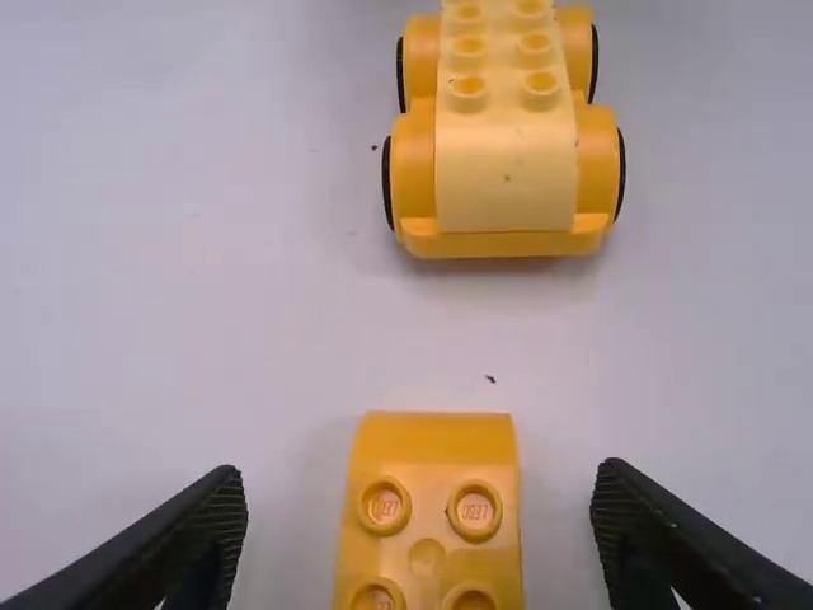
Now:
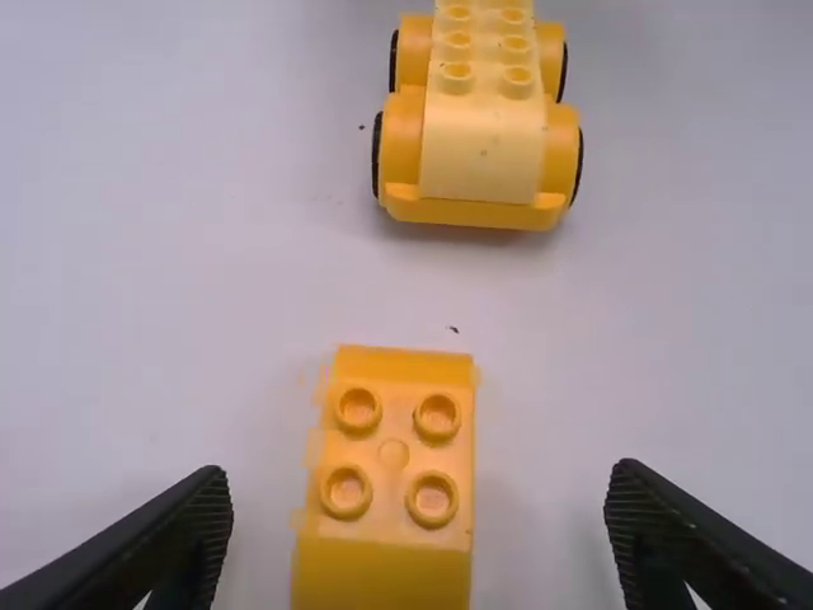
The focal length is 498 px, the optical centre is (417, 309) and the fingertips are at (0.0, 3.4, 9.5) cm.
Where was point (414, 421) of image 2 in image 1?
[448, 518]
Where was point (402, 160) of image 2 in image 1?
[416, 192]
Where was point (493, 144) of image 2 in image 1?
[517, 166]
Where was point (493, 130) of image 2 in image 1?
[516, 150]
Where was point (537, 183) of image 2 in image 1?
[574, 203]
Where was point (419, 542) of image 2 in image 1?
out of view
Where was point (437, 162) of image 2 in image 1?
[455, 192]
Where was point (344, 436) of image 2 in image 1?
[371, 538]
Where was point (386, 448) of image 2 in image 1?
[419, 551]
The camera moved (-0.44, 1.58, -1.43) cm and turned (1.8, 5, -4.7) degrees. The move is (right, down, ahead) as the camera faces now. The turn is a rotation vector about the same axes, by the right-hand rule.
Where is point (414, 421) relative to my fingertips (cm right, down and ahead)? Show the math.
In image 1: (448, 518)
Lens distortion: small
Without the rotation = (448, 518) rotated by (-1.8, -5, 4.7) degrees = (387, 537)
Shift in y = 537 − 421 = 116 px
Pixels from centre = 537 − 309 = 228 px
Depth = (focal length × move down − pixels from centre × move ahead) / shift = (498 × 1.58 − 228 × (-1.43)) / 116 = (786.84 − (-326.04)) / 116 = 1112.88 / 116 = 9.6 cm
Right of the camera = (x − centre x) × depth / focal length = (414 − 417) × 9.6 / 498 = -0.1 cm
Down from the camera = (y − centre y) × depth / focal length = (421 − 309) × 9.6 / 498 = 2.2 cm
From the fingertips = (right, down, depth) − fingertips = (-0.1, 2.2, 9.6) − (0.0, 3.4, 9.5) = (-0.1, -1.2, 0.1) cm
Between the fingers? maybe
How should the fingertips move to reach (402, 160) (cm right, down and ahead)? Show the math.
In image 1: (416, 192)
Lens distortion: small
Without the rotation = (416, 192) rotated by (-1.8, -5, 4.7) degrees = (382, 207)
Shift in y = 207 − 160 = 47 px
Pixels from centre = 207 − 309 = -102 px
Depth = (focal length × move down − pixels from centre × move ahead) / shift = (498 × 1.58 − (-102) × (-1.43)) / 47 = (786.84 − 145.86) / 47 = 640.98 / 47 = 13.6 cm
Right of the camera = (x − centre x) × depth / focal length = (402 − 417) × 13.6 / 498 = -0.4 cm
Down from the camera = (y − centre y) × depth / focal length = (160 − 309) × 13.6 / 498 = -4.1 cm
From the fingertips = (right, down, depth) − fingertips = (-0.4, -4.1, 13.6) − (0.0, 3.4, 9.5) = (-0.4, -7.5, 4.1) cm
Between the fingers? no
